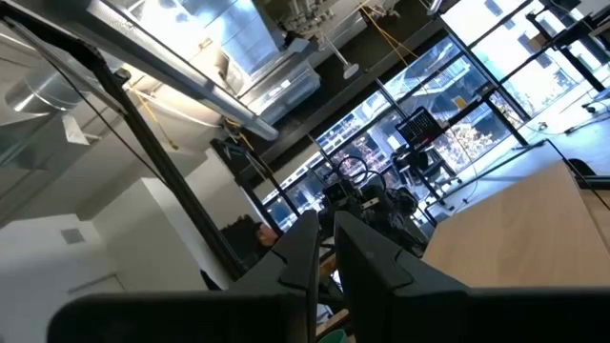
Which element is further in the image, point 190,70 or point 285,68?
point 285,68

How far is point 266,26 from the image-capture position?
2726mm

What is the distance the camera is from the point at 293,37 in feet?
11.168

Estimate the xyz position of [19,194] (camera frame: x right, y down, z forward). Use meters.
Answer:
(-2.326, 0.198, 2.515)

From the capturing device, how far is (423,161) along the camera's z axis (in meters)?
3.507

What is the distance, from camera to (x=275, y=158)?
3.937 meters

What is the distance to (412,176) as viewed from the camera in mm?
3528

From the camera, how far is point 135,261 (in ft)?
10.707

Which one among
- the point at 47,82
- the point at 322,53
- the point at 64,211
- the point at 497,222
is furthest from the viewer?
the point at 322,53

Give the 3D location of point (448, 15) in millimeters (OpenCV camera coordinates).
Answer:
(1749, -1866, 3695)

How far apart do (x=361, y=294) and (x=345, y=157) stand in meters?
3.722

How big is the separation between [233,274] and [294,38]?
313.1cm

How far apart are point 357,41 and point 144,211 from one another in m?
3.269

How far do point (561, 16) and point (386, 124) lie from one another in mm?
2154

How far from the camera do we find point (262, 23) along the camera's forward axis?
264.8 centimetres

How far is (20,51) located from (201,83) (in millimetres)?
1049

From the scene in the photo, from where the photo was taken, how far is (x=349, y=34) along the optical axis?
3.963 meters

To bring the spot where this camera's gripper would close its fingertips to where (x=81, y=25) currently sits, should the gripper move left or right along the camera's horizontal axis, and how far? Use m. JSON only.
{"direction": "left", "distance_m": 0.954}

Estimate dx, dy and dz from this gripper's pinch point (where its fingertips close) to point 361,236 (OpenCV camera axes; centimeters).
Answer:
(0.5, -0.1, -2.5)

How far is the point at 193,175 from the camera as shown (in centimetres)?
363.3

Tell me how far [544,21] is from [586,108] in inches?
42.25

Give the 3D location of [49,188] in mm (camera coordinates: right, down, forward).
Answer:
(-2267, 156, 2735)

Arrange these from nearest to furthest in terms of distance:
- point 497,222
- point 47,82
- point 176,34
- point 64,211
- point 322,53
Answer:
point 497,222
point 47,82
point 176,34
point 64,211
point 322,53

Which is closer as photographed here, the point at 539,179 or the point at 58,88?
the point at 539,179

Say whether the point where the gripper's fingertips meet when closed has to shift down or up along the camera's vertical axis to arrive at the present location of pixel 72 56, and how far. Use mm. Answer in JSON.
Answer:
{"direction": "up", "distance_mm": 330}

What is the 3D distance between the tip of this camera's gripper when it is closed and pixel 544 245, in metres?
0.259

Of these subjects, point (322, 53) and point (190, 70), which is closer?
point (190, 70)
